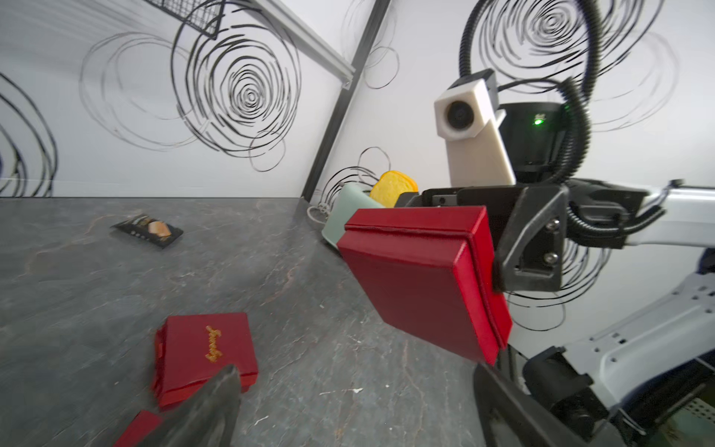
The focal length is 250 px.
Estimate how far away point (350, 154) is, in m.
0.848
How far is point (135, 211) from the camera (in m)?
0.451
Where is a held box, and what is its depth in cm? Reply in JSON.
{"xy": [418, 281], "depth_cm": 12.8}
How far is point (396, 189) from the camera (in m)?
0.608
